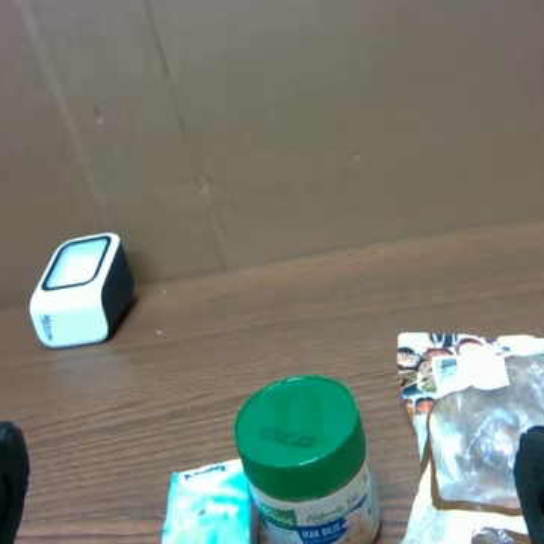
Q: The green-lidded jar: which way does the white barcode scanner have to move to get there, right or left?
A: Right
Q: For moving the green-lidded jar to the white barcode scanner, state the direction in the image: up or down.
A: Up
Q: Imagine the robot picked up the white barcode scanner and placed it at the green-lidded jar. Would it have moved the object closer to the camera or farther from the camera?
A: Closer
